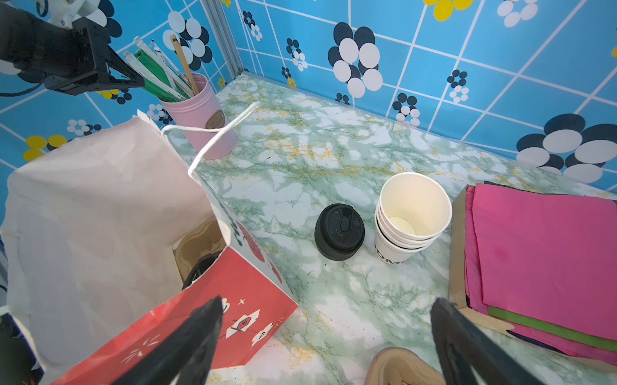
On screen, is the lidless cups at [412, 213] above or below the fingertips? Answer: Above.
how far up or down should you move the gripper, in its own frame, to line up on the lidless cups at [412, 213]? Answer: Down 0.103m.
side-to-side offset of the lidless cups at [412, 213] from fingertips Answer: Right 0.141m.
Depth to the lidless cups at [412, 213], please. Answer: 0.344m.
